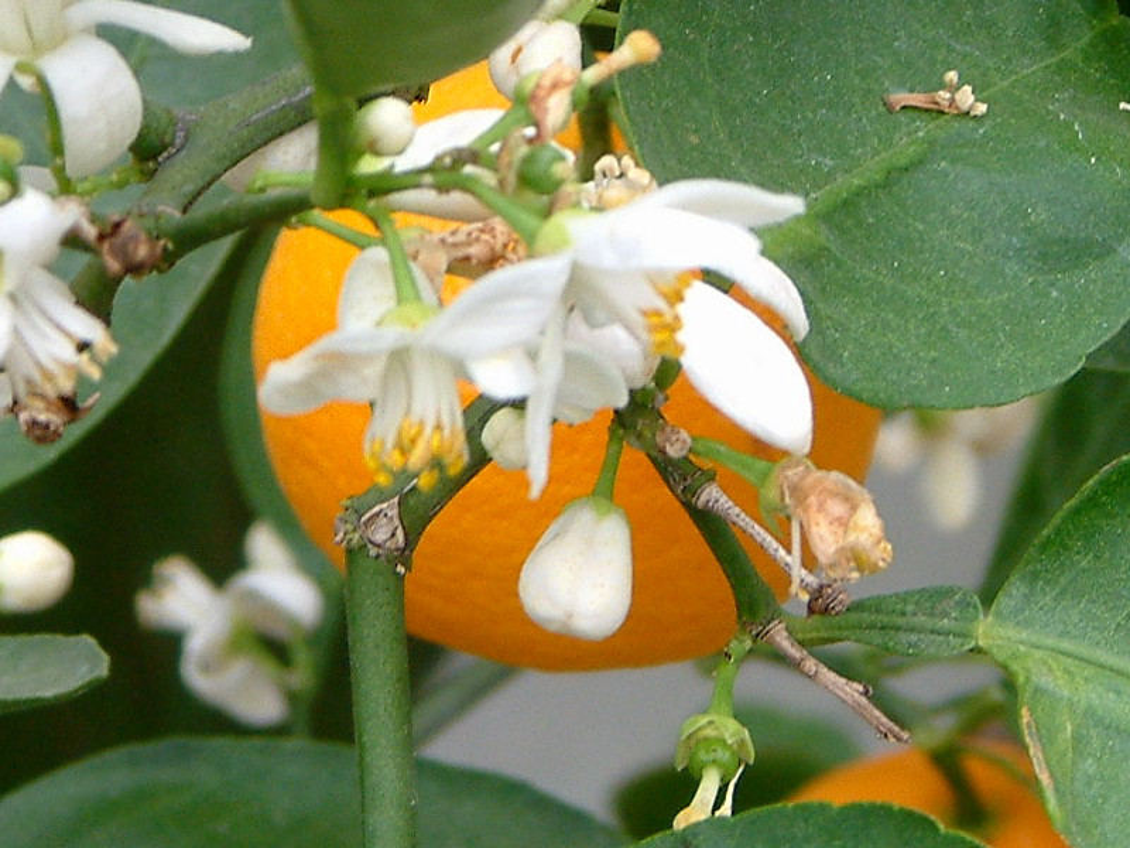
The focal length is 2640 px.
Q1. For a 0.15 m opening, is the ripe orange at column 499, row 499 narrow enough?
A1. Yes.

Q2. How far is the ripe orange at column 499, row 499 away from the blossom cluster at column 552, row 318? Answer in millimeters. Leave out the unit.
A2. 84

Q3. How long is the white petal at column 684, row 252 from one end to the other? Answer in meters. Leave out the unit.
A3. 0.021

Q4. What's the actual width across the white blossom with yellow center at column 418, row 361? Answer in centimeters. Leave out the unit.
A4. 2.8

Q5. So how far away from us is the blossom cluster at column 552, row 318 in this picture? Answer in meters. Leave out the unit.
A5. 0.229

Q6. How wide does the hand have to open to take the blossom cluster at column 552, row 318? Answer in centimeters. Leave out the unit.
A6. 5.4

